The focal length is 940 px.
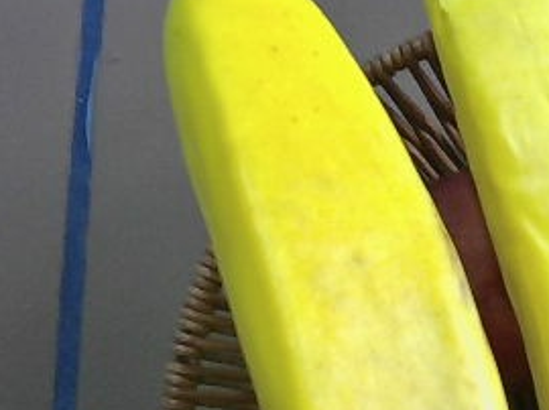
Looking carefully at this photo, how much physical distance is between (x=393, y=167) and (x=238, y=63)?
3.2cm

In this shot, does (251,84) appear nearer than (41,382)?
Yes

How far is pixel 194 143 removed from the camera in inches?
6.32

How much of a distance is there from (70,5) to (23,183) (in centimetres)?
7.1

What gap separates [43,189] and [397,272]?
0.240 m

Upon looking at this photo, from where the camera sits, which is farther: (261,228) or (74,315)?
(74,315)

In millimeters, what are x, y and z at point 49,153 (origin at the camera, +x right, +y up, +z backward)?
(-84, 20, -359)

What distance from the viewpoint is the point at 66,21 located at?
366 millimetres

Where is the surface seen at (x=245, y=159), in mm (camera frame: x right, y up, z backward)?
(-5, 7, -152)

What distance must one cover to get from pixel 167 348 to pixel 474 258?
0.480ft

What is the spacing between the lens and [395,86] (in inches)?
10.34

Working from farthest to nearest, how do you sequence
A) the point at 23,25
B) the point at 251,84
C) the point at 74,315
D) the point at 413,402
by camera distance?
the point at 23,25 > the point at 74,315 > the point at 251,84 > the point at 413,402

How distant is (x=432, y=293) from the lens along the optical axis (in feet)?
0.465

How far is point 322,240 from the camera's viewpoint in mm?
145

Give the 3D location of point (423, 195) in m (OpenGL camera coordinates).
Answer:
(0.025, 0.001, -0.154)

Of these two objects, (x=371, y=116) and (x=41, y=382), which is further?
(x=41, y=382)

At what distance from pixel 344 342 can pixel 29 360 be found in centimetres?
23.6

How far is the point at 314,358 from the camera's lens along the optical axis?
137mm

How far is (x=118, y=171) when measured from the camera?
0.345 m

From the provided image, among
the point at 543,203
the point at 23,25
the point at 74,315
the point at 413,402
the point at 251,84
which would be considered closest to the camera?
the point at 413,402

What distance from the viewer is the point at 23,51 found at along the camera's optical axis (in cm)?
37.2

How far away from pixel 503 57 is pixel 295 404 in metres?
0.099

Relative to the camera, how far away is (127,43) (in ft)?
1.157
